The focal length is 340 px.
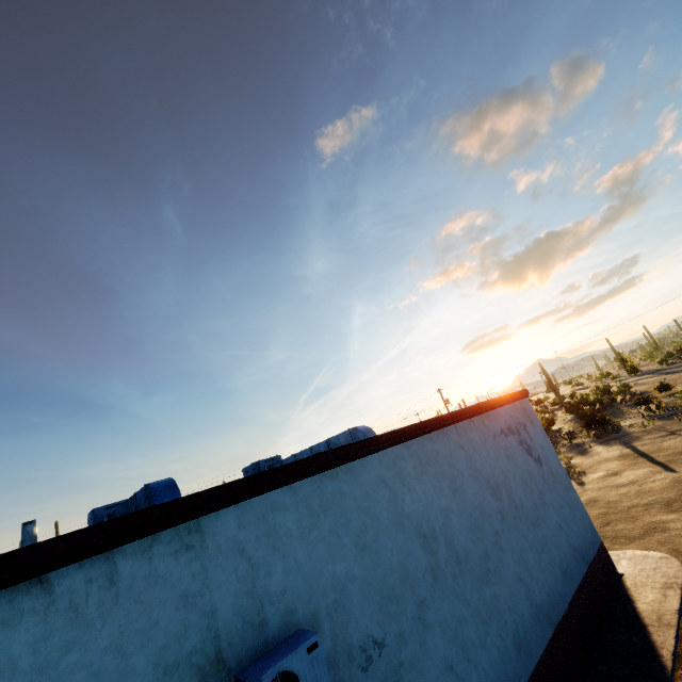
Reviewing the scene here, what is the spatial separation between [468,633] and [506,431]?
468cm

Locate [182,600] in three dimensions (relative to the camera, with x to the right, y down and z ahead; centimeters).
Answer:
(-156, 255, 336)

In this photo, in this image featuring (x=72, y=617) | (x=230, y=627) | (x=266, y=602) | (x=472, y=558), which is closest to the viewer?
(x=72, y=617)

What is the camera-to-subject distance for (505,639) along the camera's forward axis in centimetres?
555

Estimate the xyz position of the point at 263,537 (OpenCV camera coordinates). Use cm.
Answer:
(-92, 234, 406)

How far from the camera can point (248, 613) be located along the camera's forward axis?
3631 mm

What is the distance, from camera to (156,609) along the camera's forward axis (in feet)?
10.5

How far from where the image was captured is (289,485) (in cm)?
455

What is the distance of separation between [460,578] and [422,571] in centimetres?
90

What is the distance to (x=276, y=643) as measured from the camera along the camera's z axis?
366cm

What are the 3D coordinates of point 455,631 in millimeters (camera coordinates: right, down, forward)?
(1699, 4308, 5059)

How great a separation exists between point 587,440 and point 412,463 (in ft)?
92.5

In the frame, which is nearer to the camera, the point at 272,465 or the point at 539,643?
the point at 539,643

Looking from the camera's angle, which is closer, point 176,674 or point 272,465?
point 176,674

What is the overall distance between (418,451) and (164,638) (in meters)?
4.49

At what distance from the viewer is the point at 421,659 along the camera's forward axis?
455 cm

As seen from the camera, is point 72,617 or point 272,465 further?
point 272,465

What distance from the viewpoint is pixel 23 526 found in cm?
1423

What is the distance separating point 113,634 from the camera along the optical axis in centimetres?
297

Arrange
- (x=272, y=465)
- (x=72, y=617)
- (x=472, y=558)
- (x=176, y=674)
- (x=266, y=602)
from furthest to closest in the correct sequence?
(x=272, y=465)
(x=472, y=558)
(x=266, y=602)
(x=176, y=674)
(x=72, y=617)

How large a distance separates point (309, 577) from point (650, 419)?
108ft

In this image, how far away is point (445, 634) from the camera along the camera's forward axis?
494 centimetres

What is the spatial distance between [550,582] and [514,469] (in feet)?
7.17
